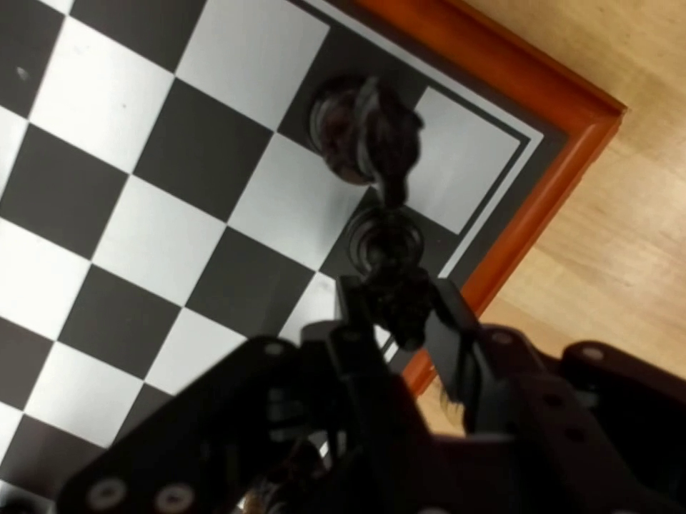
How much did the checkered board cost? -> I can't tell its price from a photo.
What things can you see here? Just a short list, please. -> A chessboard, two dark chess pieces, a black gripper
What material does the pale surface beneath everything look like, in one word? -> Wood
Along the viewing direction, how far away is the chessboard at (246, 164), in millimetres? -> That's 190mm.
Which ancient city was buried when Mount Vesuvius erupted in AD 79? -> Pompeii
